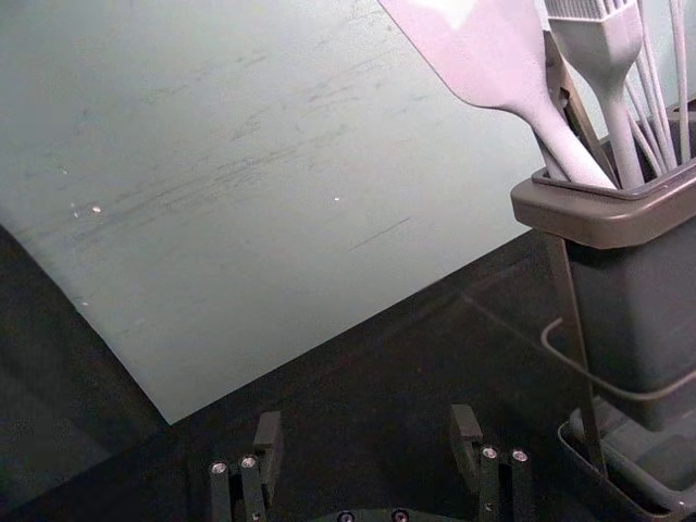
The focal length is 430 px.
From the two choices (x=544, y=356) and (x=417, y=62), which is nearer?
(x=544, y=356)

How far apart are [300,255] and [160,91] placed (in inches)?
12.24

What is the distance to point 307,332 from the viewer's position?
2.458 feet

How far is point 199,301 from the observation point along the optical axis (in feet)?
2.213

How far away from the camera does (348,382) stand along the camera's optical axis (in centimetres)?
36.9

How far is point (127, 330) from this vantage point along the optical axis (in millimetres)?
653

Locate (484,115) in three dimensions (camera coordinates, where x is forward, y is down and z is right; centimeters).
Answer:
(74.4, -24.2, 23.5)

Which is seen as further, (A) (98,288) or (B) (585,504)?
(A) (98,288)

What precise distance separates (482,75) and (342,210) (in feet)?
1.861

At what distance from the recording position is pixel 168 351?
0.682 m

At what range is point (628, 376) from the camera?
0.172 m

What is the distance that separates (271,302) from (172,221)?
0.663 feet

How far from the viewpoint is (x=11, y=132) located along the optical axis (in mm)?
537

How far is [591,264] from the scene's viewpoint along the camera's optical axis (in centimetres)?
15.9

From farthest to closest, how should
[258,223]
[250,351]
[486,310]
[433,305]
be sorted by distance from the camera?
[250,351]
[258,223]
[433,305]
[486,310]

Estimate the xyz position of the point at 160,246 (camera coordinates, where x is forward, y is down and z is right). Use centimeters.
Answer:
(63.3, -1.2, -28.1)

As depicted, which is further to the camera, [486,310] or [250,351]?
[250,351]

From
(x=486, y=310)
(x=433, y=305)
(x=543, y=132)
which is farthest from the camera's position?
(x=433, y=305)

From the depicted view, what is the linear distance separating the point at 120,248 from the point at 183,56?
284 millimetres

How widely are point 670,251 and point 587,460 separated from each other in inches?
5.48

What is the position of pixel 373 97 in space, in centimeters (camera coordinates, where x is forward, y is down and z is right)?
(67.2, -24.7, 3.7)

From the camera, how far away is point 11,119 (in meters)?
0.533

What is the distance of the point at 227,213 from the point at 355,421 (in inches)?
16.56
